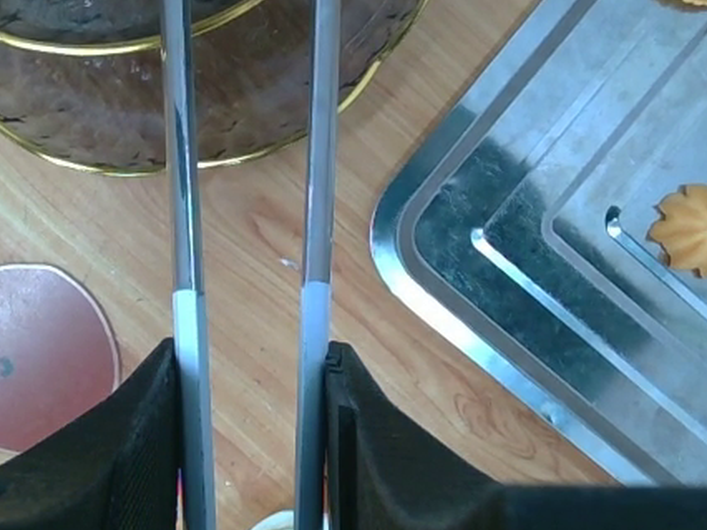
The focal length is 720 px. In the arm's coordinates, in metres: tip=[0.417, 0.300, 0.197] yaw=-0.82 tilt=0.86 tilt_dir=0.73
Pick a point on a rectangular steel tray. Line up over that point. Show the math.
Rectangular steel tray: pixel (619, 107)
Going straight down, the gripper lands at: (268, 303)
Gap right in the picture ≈ 0.160 m
Gap up in the picture ≈ 0.089 m
Picture right, in the arm's axes = (cos(yaw), sin(yaw)) = (cos(-0.82), sin(-0.82)) = (0.682, -0.731)
Picture up, in the arm's axes = (-sin(yaw), cos(yaw)) = (0.731, 0.682)
Move = gap right · picture right + gap up · picture up = 0.160 · (0.682, -0.731) + 0.089 · (0.731, 0.682) = (0.174, -0.056) m
Goal = tip + move = (0.417, 0.300) + (0.174, -0.056) = (0.591, 0.244) m
Distance to move = √(0.174² + (-0.056)²) = 0.183 m
Already lined up (within 0.02 m)? 0.183 ≥ 0.02, so no
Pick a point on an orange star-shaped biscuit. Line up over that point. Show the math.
Orange star-shaped biscuit: pixel (702, 228)
Going straight down, the gripper lands at: (268, 303)
Gap right in the picture ≈ 0.196 m
Gap up in the picture ≈ 0.034 m
Picture right, in the arm's axes = (cos(yaw), sin(yaw)) = (cos(-0.82), sin(-0.82)) = (0.682, -0.731)
Picture up, in the arm's axes = (-sin(yaw), cos(yaw)) = (0.731, 0.682)
Move = gap right · picture right + gap up · picture up = 0.196 · (0.682, -0.731) + 0.034 · (0.731, 0.682) = (0.159, -0.120) m
Goal = tip + move = (0.417, 0.300) + (0.159, -0.120) = (0.576, 0.180) m
Distance to move = √(0.159² + (-0.120)²) = 0.199 m
Already lined up (within 0.02 m)? 0.199 ≥ 0.02, so no
